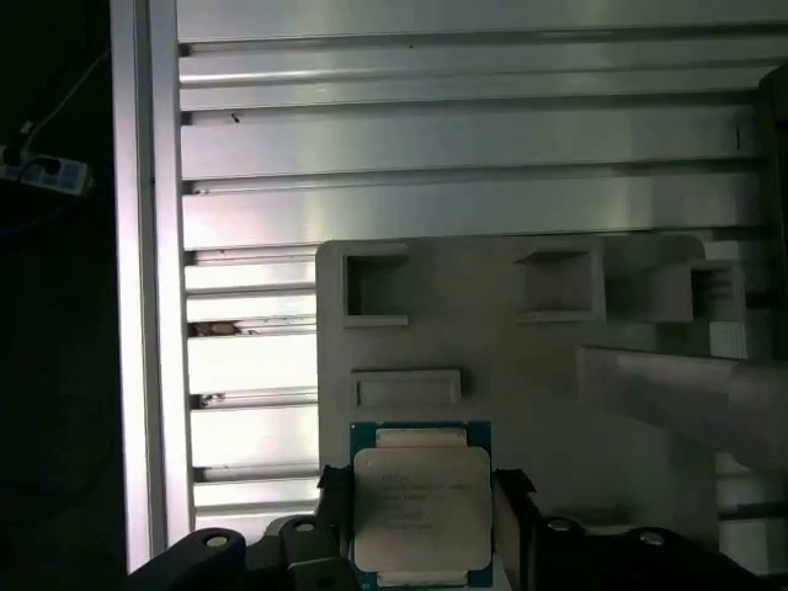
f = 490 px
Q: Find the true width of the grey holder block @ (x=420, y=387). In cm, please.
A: 1.8 cm.
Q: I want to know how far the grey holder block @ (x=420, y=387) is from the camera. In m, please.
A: 0.252 m.
